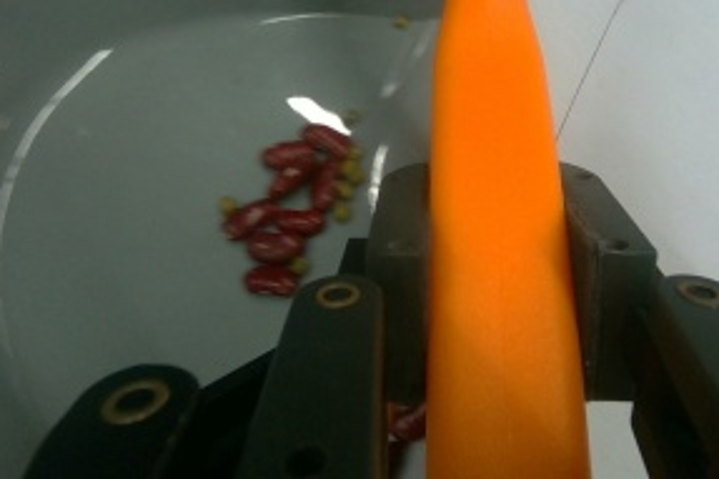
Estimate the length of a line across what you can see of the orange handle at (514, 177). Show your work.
Actual size ≈ 2.1 cm
Edge pixels: (432, 180), (560, 176)
Size in the image = √((560 - 432)² + (180 - 176)²) = 128 px
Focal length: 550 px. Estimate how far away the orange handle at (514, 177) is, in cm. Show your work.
Depth = focal length × actual size / size in the image = 550 × 2.1 / 128 = 9.0 cm
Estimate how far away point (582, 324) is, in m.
0.078
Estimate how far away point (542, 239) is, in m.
0.084
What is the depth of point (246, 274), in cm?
15.0
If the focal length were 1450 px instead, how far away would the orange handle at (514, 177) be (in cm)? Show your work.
Depth = focal length × actual size / size in the image = 1450 × 2.1 / 128 = 23.8 cm
